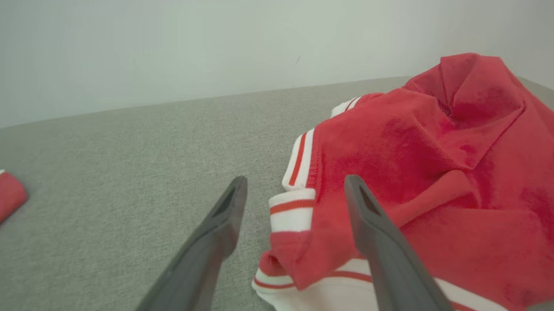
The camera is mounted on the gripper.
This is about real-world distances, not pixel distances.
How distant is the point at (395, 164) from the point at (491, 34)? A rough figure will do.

780 mm

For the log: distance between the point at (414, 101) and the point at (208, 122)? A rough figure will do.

215 mm

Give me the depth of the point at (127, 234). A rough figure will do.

167 mm

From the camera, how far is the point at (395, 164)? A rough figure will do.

170 mm

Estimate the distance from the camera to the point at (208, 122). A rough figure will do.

292 mm

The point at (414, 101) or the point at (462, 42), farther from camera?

the point at (462, 42)

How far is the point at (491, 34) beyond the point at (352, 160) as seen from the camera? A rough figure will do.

478 mm

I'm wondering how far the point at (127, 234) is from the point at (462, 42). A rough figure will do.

841 mm

